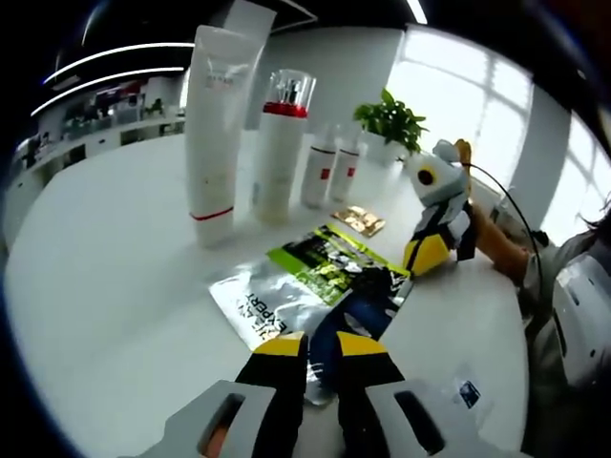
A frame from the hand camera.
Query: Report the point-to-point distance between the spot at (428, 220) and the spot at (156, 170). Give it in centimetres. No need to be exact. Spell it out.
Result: Forty-seven centimetres.
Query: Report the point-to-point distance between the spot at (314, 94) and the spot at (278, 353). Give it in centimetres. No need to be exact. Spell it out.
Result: Three hundred eleven centimetres.
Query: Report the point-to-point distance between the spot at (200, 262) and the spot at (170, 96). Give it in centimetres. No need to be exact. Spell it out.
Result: Four hundred ninety-eight centimetres.
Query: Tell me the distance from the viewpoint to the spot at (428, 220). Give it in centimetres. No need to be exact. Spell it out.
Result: Twenty-one centimetres.
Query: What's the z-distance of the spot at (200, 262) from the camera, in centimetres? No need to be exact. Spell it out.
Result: Fifteen centimetres.
